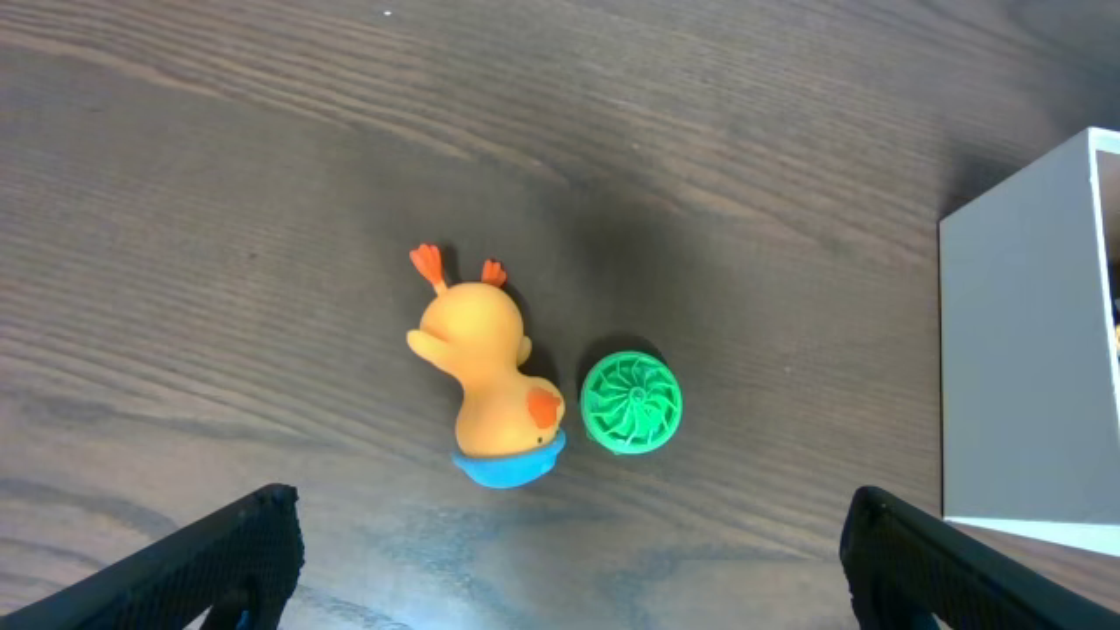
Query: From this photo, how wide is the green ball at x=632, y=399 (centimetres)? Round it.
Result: 5 cm
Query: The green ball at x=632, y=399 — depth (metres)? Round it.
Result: 0.28 m
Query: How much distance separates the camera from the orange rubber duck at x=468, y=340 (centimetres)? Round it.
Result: 27 cm
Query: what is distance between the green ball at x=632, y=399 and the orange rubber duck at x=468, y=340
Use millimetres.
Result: 85 mm
